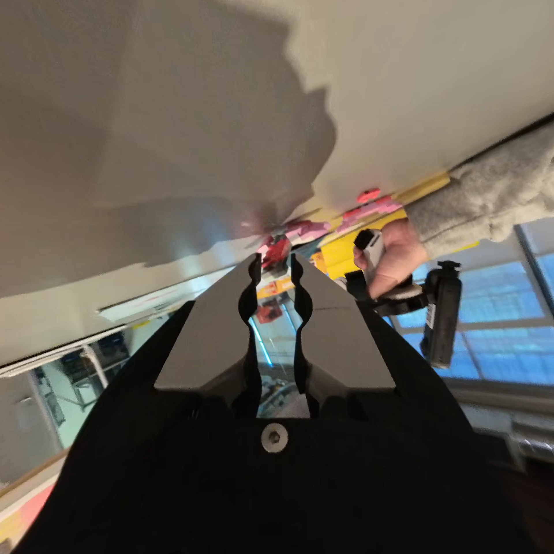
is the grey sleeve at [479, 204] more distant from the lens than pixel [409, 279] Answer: no
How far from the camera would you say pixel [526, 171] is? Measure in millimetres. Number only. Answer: 187
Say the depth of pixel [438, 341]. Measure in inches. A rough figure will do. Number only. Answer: 11
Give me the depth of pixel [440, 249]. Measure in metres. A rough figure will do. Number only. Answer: 0.25
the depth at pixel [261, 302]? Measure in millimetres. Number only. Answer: 4275
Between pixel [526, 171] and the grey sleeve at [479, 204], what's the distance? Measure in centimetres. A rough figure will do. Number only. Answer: 4
